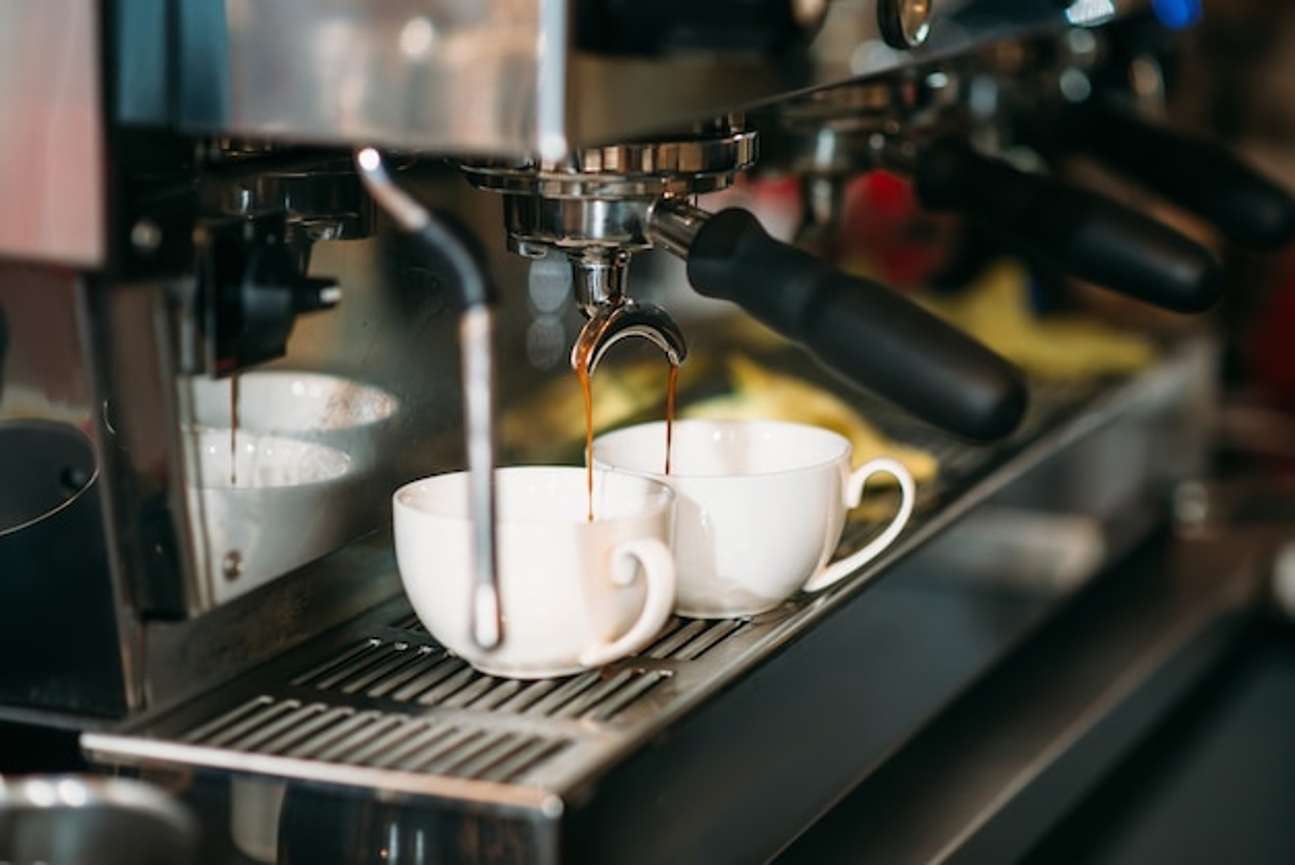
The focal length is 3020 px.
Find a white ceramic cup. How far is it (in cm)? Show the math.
Location: (754, 508)
Endpoints: (596, 466), (894, 537)
Apparent size = √((894 - 596)² + (537 - 466)²) = 306 px
True size ≈ 10.2 cm
Depth = focal length · true size / apparent size = 3020 · 10.2 / 306 = 100.7 cm
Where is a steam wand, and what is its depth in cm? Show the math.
Location: (472, 379)
Endpoints: (377, 152), (501, 640)
Apparent size = √((501 - 377)² + (640 - 152)²) = 504 px
True size ≈ 14.5 cm
Depth = focal length · true size / apparent size = 3020 · 14.5 / 504 = 86.9 cm
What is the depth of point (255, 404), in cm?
93.2
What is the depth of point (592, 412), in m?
1.18
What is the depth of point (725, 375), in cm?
131.3
